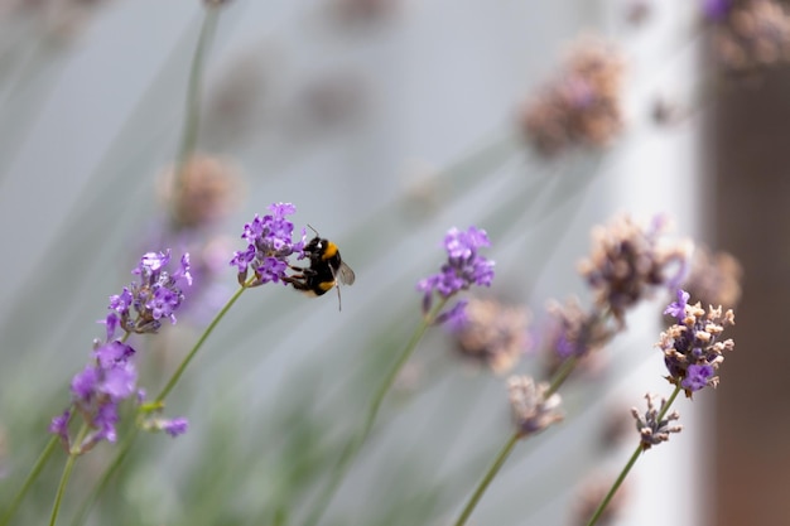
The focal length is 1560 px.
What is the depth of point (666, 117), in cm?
39.7
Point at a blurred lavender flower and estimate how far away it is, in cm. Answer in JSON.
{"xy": [578, 101], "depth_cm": 37.4}
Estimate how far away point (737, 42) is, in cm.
36.4
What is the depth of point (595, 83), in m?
0.37
